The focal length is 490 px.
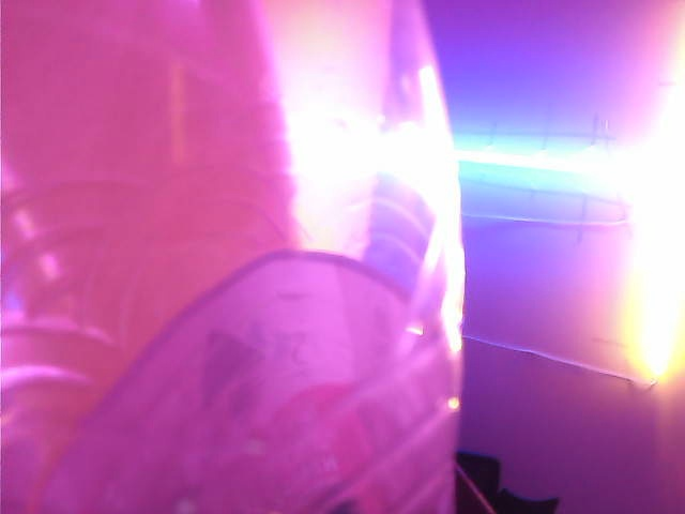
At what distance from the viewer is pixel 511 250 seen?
5.377 feet

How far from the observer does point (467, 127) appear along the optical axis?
1.675 metres

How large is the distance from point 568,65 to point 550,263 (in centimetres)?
63.6

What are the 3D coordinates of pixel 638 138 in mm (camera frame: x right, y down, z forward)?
(889, -358, 1500)

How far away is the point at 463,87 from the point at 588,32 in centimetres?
40.3

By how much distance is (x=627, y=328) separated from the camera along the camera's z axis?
60.11 inches

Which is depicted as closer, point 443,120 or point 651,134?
point 651,134

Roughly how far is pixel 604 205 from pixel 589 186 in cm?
7.3

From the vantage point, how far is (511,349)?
1.643m

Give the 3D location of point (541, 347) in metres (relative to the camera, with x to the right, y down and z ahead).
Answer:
(0.635, 0.304, 1.613)

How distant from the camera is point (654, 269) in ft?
4.911

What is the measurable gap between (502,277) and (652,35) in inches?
33.92

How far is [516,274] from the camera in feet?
5.360

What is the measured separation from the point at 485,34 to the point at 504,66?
131 millimetres

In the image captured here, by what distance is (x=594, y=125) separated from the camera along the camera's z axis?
5.058 ft

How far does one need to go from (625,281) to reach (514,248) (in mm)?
342

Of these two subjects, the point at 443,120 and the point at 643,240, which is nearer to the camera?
the point at 643,240

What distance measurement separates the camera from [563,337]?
1.589m

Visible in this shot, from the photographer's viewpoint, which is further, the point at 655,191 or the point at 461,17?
the point at 461,17

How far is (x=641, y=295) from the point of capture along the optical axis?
1.511 meters

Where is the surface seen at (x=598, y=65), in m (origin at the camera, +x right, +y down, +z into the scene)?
(0.784, -0.594, 1.534)
